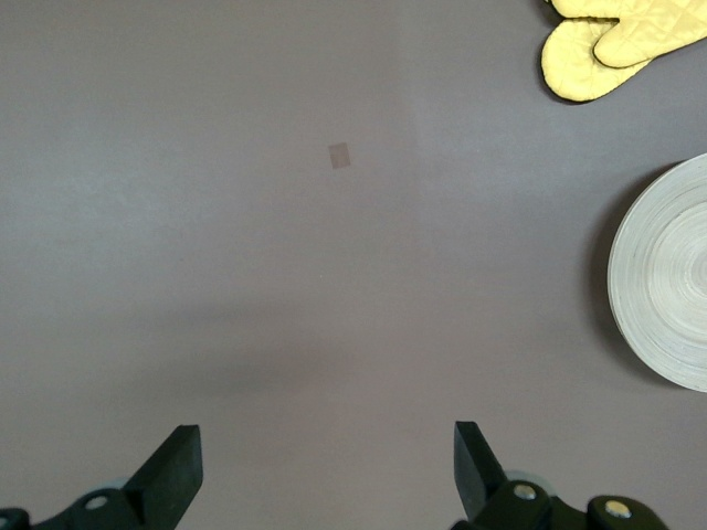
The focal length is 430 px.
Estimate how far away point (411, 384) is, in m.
0.575
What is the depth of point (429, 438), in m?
0.582
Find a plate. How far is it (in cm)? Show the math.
Location: (658, 251)
Opposite edges: (657, 180), (657, 371)
Size in the image = 371 − 180 = 191 px
Actual size ≈ 23.5 cm
Depth = focal length × actual size / size in the image = 430 × 23.5 / 191 = 52.9 cm
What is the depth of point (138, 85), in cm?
54.9
